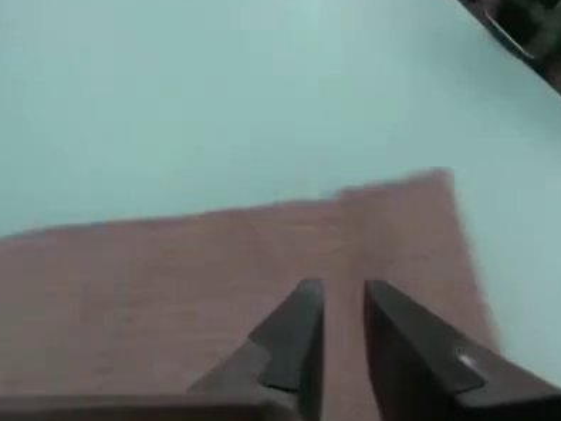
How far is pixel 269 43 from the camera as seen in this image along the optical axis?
0.907ft

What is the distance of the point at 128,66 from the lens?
26.4 cm

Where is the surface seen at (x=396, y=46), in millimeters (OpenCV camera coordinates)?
(70, -99, 277)

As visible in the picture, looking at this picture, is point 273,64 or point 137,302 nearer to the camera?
point 137,302

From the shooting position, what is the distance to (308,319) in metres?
0.08

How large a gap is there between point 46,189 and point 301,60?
0.15 m

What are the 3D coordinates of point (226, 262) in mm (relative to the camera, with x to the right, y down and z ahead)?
(-23, 22, 198)

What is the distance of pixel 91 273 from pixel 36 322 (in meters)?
0.03

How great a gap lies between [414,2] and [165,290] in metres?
0.24

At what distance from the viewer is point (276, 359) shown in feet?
0.22

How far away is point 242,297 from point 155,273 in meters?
0.04

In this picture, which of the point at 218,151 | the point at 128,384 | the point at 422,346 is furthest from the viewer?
the point at 218,151

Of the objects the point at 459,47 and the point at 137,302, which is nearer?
the point at 137,302

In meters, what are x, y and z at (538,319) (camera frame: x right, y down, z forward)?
(0.106, 0.045, 0.183)

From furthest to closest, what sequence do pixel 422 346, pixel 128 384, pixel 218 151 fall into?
pixel 218 151
pixel 128 384
pixel 422 346

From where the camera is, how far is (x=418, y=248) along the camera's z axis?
196 mm

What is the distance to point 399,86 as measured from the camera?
25.8 centimetres

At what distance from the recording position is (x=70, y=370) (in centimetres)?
17.1

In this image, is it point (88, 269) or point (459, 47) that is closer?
point (88, 269)

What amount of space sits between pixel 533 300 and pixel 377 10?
8.02 inches

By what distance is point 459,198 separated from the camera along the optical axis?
215 mm

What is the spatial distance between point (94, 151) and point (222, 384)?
196mm

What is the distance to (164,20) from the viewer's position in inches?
11.30
